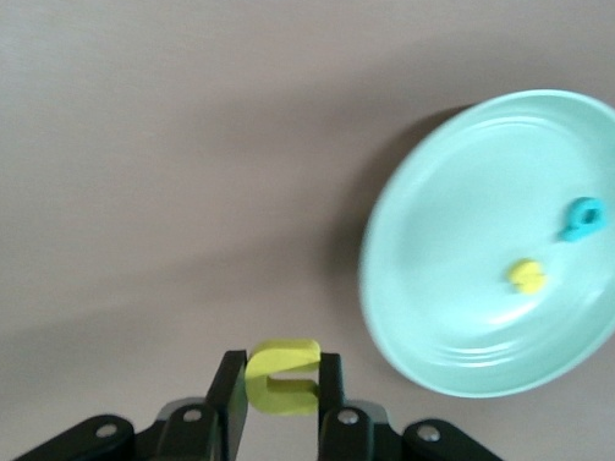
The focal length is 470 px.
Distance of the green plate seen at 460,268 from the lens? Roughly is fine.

About 12 inches from the camera.

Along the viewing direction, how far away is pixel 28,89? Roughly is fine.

It's 9 inches away.

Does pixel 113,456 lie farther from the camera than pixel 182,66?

nope

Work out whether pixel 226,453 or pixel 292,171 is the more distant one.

The farther one is pixel 292,171.

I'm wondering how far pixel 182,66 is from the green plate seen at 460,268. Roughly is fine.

Roughly 8 inches.

